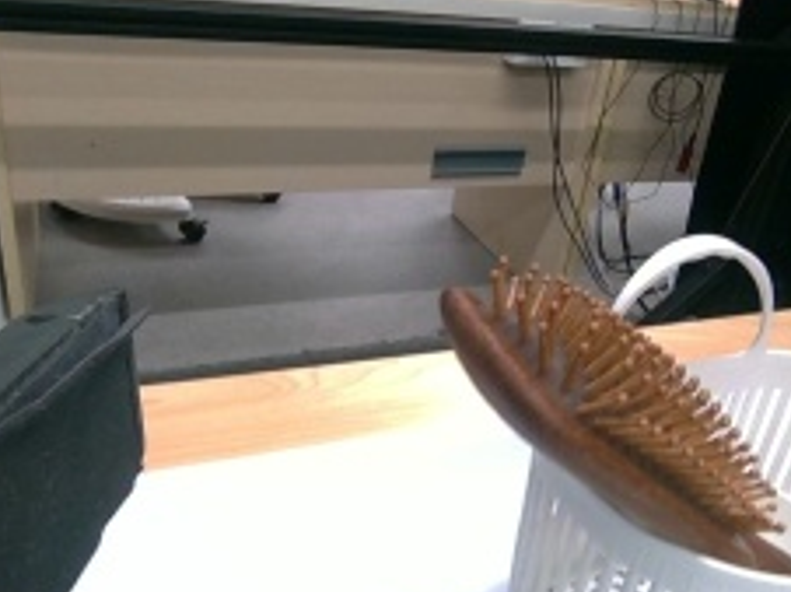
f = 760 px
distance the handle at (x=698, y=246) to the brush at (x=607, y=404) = 11.7 centimeters
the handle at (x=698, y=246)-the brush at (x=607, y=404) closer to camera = The brush
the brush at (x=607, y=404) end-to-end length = 11.5 centimeters
